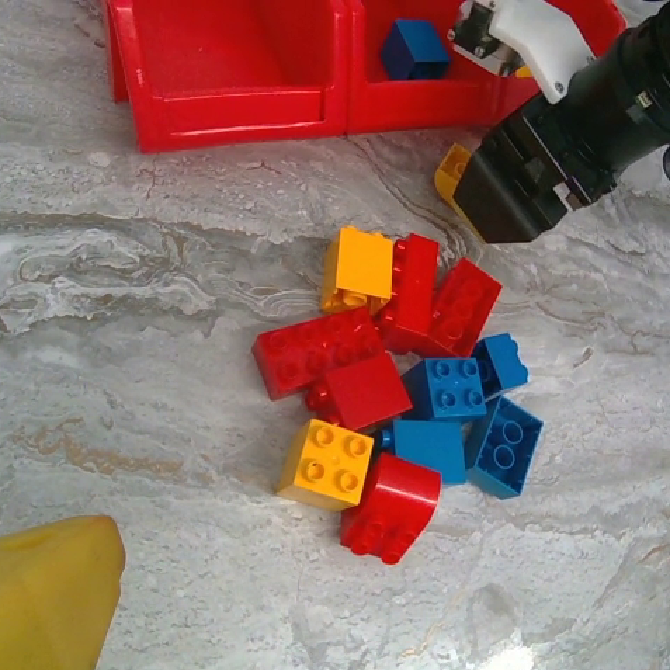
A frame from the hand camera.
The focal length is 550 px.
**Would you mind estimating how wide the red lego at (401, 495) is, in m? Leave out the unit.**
0.034

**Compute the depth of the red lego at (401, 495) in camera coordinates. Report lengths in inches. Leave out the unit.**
9.9

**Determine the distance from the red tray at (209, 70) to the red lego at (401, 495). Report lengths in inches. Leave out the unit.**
11.2

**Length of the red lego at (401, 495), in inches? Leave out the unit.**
1.9

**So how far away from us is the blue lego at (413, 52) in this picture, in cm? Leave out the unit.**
37.7

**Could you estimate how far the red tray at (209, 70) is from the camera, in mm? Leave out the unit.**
346

